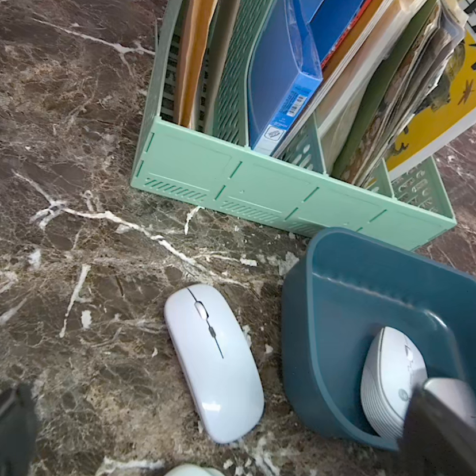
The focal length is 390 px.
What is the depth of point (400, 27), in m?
0.307
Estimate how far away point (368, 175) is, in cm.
38.9
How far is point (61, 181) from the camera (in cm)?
34.8
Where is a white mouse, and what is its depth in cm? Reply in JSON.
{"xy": [206, 335], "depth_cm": 30.0}
